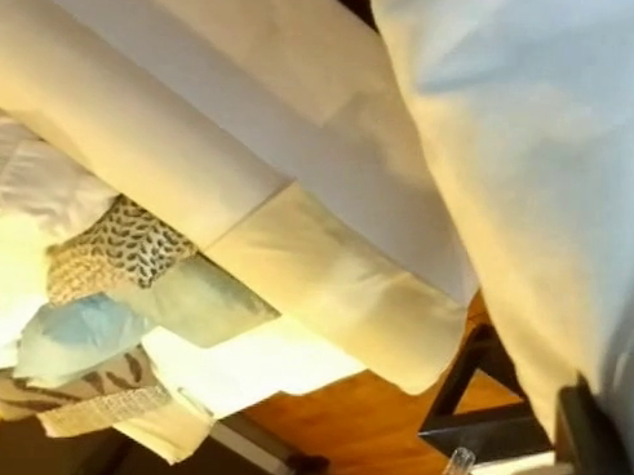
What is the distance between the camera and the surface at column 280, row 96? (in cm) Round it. 190 cm
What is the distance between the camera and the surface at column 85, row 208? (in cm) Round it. 181 cm
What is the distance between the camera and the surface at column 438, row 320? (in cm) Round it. 187 cm
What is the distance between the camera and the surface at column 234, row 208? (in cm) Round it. 175 cm
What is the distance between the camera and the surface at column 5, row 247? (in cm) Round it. 190 cm
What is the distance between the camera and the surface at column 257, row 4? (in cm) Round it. 195 cm
